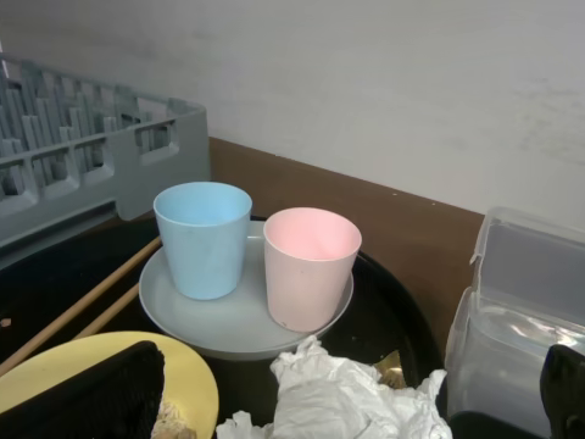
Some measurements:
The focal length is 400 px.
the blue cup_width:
6.4 centimeters
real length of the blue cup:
10.3 centimeters
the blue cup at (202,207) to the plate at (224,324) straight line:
10.5 centimeters
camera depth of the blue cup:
35.3 centimeters
